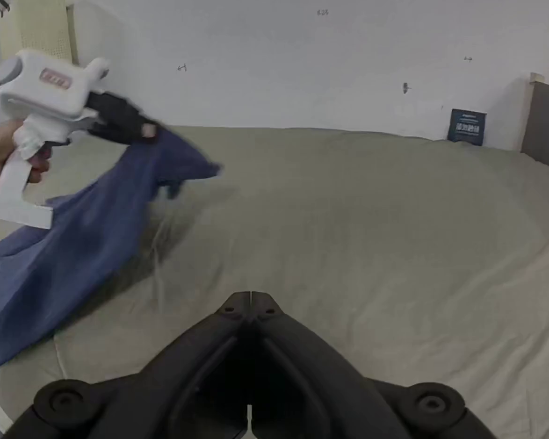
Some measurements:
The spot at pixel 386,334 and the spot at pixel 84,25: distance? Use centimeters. 183.7
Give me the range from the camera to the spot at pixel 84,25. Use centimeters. 95.6
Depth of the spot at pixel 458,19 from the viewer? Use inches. 26.0
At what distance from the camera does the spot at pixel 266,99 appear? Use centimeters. 104.1
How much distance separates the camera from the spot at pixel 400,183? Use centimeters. 61.7
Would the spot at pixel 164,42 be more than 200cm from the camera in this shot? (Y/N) N
